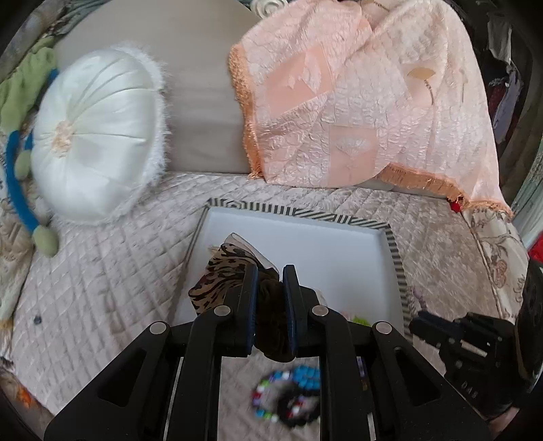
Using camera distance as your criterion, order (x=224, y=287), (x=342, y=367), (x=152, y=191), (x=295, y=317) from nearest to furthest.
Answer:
(x=342, y=367), (x=295, y=317), (x=224, y=287), (x=152, y=191)

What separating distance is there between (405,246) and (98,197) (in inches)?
23.25

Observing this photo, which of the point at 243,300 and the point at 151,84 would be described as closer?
the point at 243,300

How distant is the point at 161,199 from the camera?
38.6cm

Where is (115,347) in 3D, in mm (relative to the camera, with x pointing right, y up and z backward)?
(-213, -174, -195)

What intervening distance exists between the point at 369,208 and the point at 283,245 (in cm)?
22.1

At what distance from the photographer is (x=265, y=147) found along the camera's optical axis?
0.392m

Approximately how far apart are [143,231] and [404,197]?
23.43 inches

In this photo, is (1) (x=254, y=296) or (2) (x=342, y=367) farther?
(1) (x=254, y=296)

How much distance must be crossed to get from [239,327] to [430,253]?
0.456 metres

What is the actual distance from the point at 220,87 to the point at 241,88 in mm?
46

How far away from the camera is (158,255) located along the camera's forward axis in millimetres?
306

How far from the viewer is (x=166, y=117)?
317 millimetres

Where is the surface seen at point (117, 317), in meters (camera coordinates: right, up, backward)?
(-0.223, -0.140, -0.226)

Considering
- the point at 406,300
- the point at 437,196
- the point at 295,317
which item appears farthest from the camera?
the point at 437,196

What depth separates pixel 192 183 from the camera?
1.443 ft

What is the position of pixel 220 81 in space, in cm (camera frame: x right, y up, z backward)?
(-9.4, 27.6, -33.6)

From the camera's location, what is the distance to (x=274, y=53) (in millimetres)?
300

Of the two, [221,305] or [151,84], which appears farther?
[151,84]

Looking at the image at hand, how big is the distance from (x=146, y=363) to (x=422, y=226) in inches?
21.13

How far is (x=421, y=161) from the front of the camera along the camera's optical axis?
0.378 m

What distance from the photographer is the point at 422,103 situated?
0.992 feet

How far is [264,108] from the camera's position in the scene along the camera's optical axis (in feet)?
1.082
